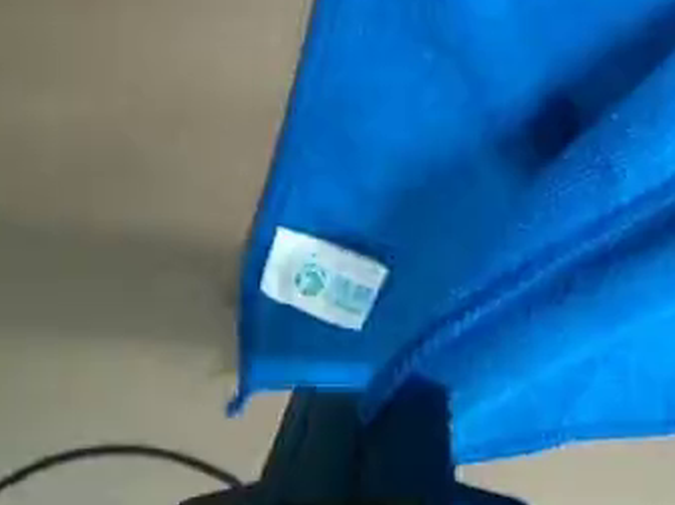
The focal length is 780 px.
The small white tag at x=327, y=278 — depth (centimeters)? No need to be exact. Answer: Looks like 23 cm.
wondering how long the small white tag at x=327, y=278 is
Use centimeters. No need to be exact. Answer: It comes to about 4 cm.
